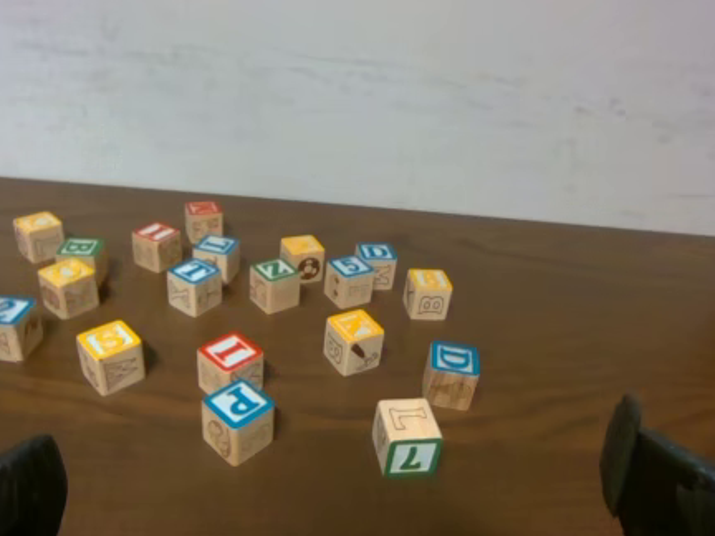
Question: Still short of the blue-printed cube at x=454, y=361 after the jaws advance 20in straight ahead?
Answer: no

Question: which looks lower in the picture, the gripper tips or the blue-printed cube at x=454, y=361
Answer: In the picture, the gripper tips appear lower than the blue-printed cube at x=454, y=361.

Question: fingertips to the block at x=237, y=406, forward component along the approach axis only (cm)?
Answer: 16.7cm forward.

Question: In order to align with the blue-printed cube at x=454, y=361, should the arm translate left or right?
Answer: Right, I think.

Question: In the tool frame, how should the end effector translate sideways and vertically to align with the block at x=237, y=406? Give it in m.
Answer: Move the gripper 0.051m left and 0.110m down.

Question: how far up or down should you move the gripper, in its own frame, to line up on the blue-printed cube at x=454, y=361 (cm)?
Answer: Go 11.6cm down.

